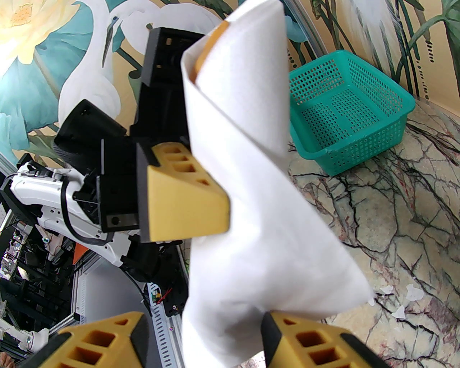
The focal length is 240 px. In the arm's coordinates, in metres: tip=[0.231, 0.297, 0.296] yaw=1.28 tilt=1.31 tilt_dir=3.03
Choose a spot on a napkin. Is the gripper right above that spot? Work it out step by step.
Napkin: at (278, 258)
Where the gripper would land: (217, 307)
Error right in the image ~ 0.032 m
Error up in the image ~ 0.011 m
Image right, in the arm's axes = (cos(yaw), sin(yaw)) = (cos(1.28), sin(1.28)) = (0.287, 0.958)
Image up, in the arm's axes = (-sin(yaw), cos(yaw)) = (-0.958, 0.287)
Move = error right * image right + error up * image up = 0.032 * (0.287, 0.958) + 0.011 * (-0.958, 0.287) = (-0.001, 0.034) m
New position = tip + move = (0.231, 0.297) + (-0.001, 0.034) = (0.230, 0.331) m
Distance to move = sqrt((-0.001)**2 + 0.034**2) = 0.034 m
Lined up (within 0.02 m)? 0.034 >= 0.02, so no
